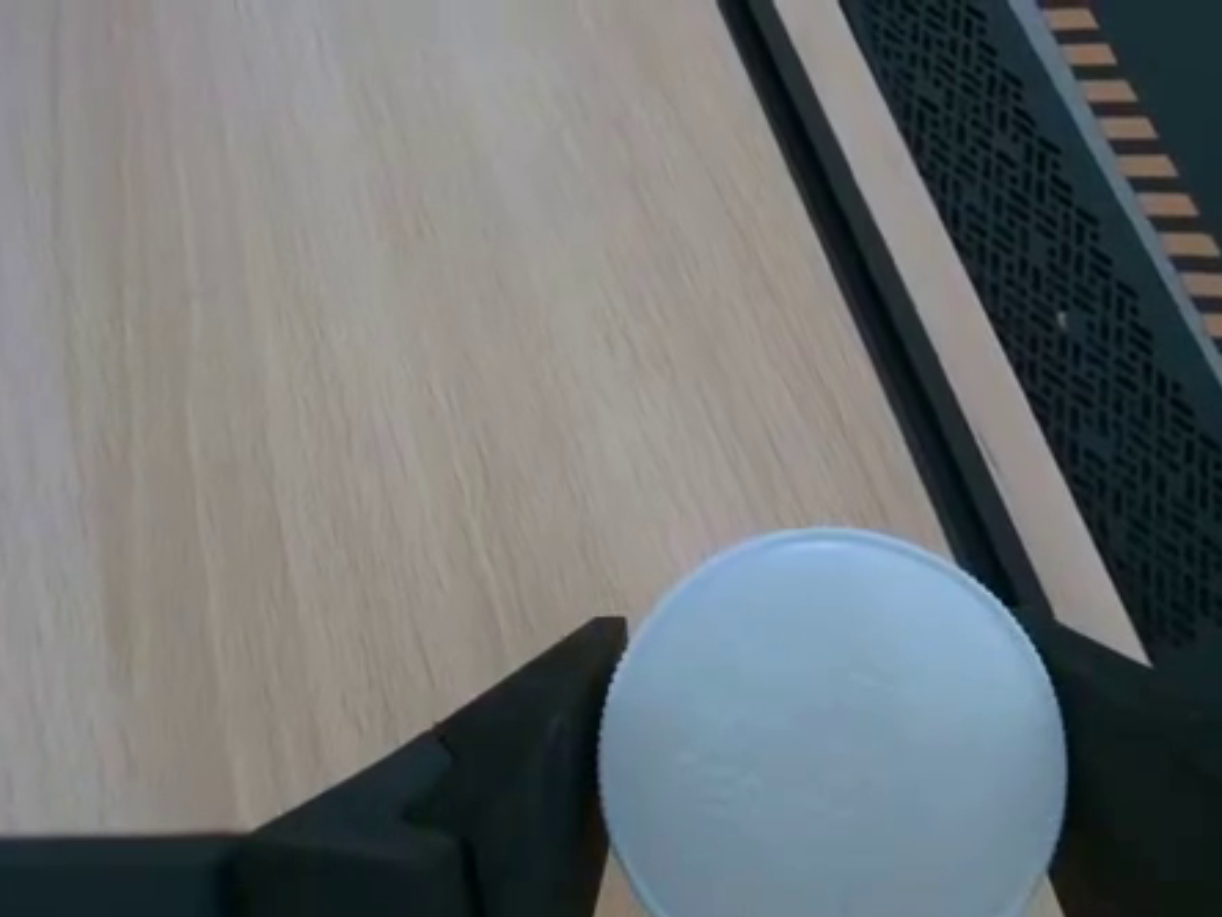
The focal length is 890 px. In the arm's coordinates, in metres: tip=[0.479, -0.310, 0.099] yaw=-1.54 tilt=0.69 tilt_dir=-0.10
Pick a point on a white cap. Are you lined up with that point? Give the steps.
White cap: pixel (832, 744)
Spot straight below the gripper: (812, 650)
Gap right in the image ≈ -0.003 m
Gap up in the image ≈ -0.013 m
Image right, in the arm's axes = (cos(yaw), sin(yaw)) = (cos(-1.54), sin(-1.54)) = (0.031, -1.000)
Image up, in the arm's axes = (-sin(yaw), cos(yaw)) = (1.000, 0.031)
Move = gap right × image right + gap up × image up = -0.003 × (0.031, -1.000) + (-0.013) × (1.000, 0.031) = (-0.013, 0.003) m
Target = tip + move = (0.479, -0.310) + (-0.013, 0.003) = (0.466, -0.307) m
Length of the move = √((-0.013)² + 0.003²) = 0.013 m
Lined up (within 0.02 m)? 0.013 < 0.02, so yes
